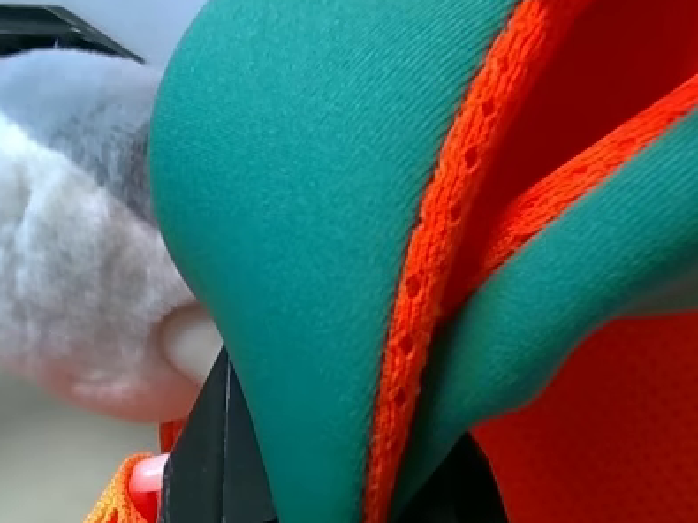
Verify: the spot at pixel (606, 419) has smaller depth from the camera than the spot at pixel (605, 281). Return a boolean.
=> False
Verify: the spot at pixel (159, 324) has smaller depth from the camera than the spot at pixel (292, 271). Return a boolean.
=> False
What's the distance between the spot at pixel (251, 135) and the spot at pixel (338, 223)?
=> Approx. 14 mm.
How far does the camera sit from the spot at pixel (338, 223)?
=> Approx. 69 mm.
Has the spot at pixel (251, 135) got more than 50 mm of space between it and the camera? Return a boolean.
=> True
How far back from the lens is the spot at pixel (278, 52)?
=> Approx. 73 mm.
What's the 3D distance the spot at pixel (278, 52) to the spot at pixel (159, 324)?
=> Approx. 67 mm.
